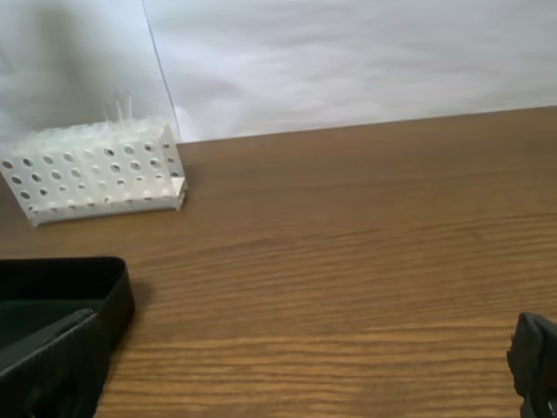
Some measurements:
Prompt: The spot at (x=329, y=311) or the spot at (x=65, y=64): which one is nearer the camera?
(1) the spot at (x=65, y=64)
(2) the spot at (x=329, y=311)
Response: (2)

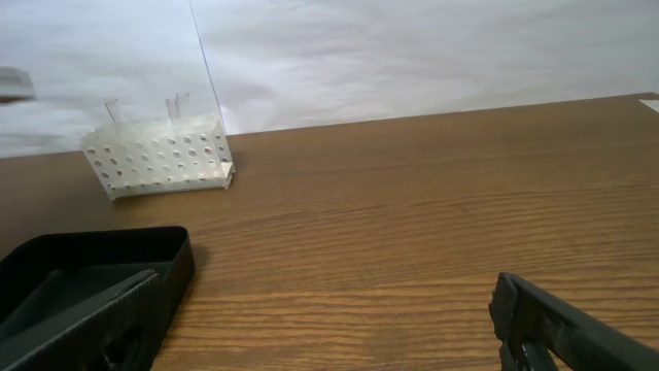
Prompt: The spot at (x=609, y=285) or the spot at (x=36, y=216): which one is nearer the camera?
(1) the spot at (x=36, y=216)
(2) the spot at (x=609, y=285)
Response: (2)

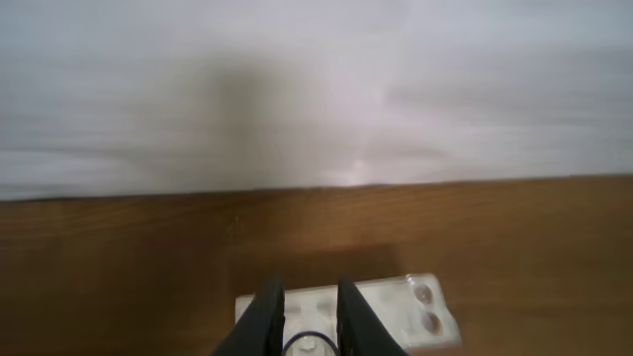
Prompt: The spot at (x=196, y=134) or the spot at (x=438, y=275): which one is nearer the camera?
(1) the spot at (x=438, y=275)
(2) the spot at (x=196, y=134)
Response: (2)

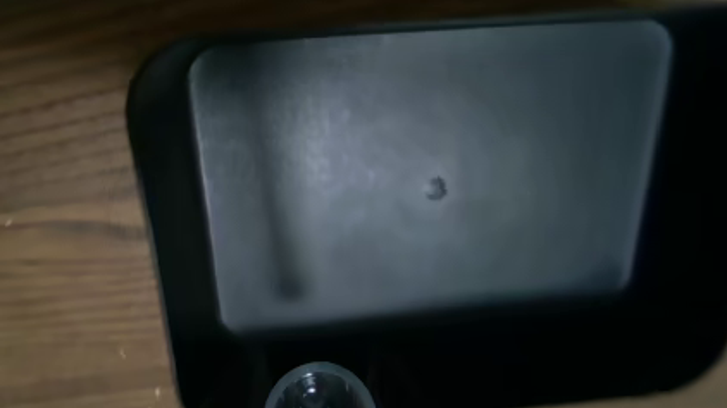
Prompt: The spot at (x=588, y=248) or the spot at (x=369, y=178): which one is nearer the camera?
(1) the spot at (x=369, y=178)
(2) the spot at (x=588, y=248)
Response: (1)

